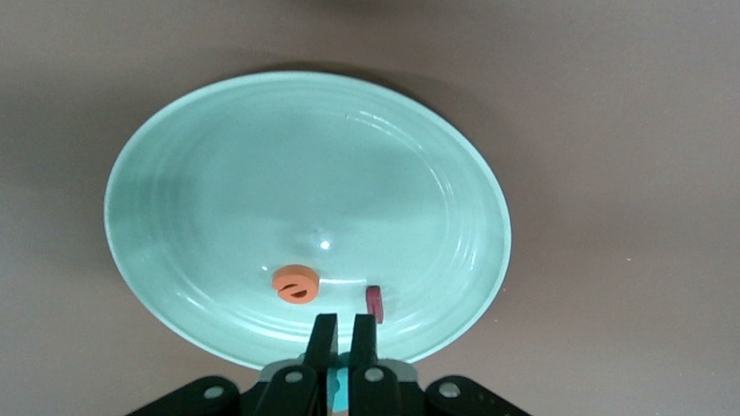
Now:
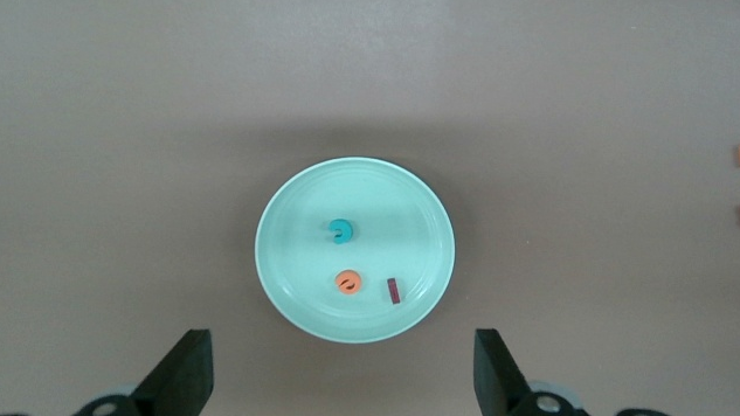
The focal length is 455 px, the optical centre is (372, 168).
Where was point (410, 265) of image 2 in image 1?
[413, 270]
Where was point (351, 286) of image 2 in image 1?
[300, 294]
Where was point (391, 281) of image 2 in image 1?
[372, 289]
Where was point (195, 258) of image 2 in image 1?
[7, 214]
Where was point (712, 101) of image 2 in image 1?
out of view
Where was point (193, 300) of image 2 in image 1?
[19, 276]
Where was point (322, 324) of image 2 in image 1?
[246, 340]
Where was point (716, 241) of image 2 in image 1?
out of view
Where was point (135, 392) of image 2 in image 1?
on the gripper
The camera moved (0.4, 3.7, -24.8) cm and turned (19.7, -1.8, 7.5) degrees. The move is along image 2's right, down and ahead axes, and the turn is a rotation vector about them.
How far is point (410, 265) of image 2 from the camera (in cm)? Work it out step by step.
In image 1: (413, 270)
Lens distortion: small
With the camera's turn undone = (413, 270) rotated by (-19.7, 1.8, -7.5) degrees = (461, 448)
Parallax in y = 448 − 265 = 183 px
Pixels from centre = 448 − 168 = 280 px
Depth = (focal length × move down − pixels from centre × move ahead) / parallax = (455 × 3.7 − 280 × (-24.8)) / 183 = (1683.5 − (-6944)) / 183 = 8627.5 / 183 = 47.1 cm
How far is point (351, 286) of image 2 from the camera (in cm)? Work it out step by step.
In image 1: (300, 294)
Lens distortion: small
With the camera's turn undone = (300, 294) rotated by (-19.7, 1.8, -7.5) degrees = (335, 497)
Parallax in y = 497 − 286 = 211 px
Pixels from centre = 497 − 168 = 329 px
Depth = (focal length × move down − pixels from centre × move ahead) / parallax = (455 × 3.7 − 329 × (-24.8)) / 211 = (1683.5 − (-8159.2)) / 211 = 9842.7 / 211 = 46.6 cm
